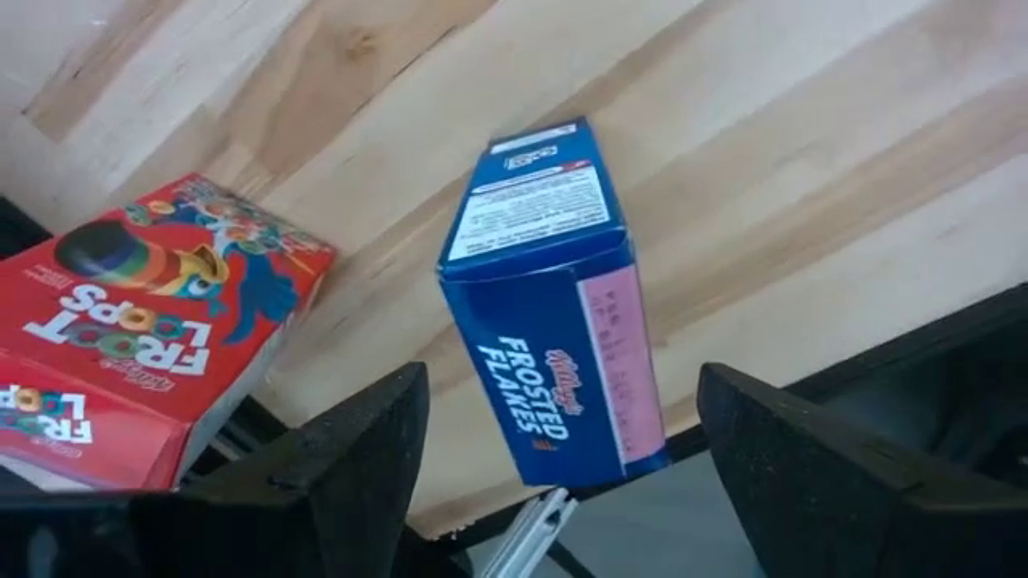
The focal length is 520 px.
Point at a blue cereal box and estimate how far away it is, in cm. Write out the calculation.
Position in the image: (554, 305)
Endpoints: (462, 334), (640, 289)
Size in pixels = sqrt((640 - 462)^2 + (334 - 289)^2) = 184 px
Actual size: about 4.2 cm
Distance = focal length * actual size / size in pixels = 520 * 4.2 / 184 = 11.9 cm
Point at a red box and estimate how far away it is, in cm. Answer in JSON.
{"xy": [146, 344], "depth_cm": 15.3}
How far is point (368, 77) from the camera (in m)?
0.20
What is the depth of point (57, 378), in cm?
13.3
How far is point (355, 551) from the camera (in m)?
0.07
